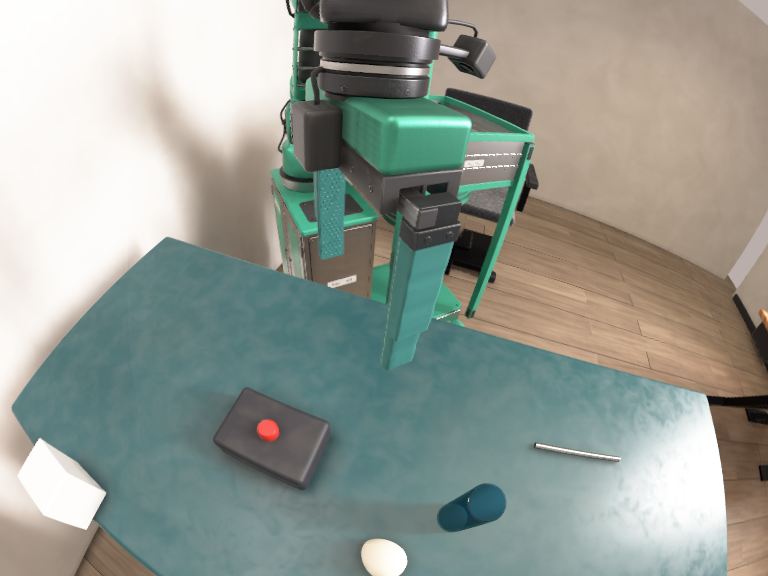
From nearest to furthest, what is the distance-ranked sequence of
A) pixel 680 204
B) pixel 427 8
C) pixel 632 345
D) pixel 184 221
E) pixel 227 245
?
pixel 427 8 → pixel 184 221 → pixel 227 245 → pixel 632 345 → pixel 680 204

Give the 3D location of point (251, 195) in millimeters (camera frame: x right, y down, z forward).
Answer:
(-583, -407, 1319)

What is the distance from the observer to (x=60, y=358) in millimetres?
430

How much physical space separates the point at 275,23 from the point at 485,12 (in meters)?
1.914

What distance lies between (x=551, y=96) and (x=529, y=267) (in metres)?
1.543

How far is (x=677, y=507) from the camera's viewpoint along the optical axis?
32.7cm

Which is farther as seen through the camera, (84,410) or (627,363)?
(627,363)

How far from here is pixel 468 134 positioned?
5.53 inches

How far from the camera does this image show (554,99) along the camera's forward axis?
7.126 ft

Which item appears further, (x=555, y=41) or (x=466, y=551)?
(x=555, y=41)

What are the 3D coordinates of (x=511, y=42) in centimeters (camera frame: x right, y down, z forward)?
(103.3, -198.8, 198.1)

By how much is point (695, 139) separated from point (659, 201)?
2.468 feet

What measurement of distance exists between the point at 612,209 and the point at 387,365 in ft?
10.934

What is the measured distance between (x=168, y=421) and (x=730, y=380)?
314.2cm

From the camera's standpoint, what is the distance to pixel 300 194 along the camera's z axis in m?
0.862

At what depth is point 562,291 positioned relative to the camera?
1.881 m

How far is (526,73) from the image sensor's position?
211.5 cm

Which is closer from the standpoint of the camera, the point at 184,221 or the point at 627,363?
the point at 184,221

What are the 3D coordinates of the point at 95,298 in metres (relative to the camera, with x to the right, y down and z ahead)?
(-0.817, 0.030, 0.671)

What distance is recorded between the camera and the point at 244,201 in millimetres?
1283

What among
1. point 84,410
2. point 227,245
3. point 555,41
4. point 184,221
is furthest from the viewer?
point 555,41

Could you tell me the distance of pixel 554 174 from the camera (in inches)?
102.53

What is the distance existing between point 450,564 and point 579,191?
3159 mm
